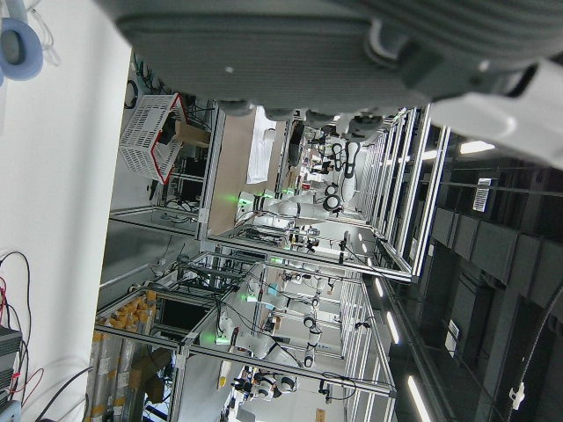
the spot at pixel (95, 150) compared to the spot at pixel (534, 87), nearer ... The spot at pixel (534, 87)
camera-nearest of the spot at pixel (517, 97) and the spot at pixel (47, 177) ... The spot at pixel (517, 97)
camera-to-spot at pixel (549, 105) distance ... 4 inches
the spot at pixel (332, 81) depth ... 4 inches
